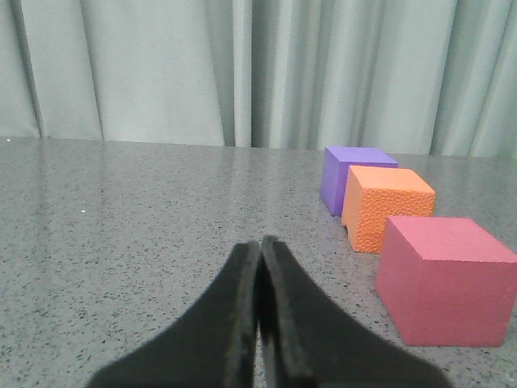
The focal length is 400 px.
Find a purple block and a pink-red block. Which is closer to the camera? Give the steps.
Purple block: pixel (340, 158), depth ≈ 40.7 cm
Pink-red block: pixel (447, 276), depth ≈ 22.4 cm
Comparison: 22.4 < 40.7
Closer: pink-red block
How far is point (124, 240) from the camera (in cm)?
33.9
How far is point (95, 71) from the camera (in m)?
0.625
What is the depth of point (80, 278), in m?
0.285
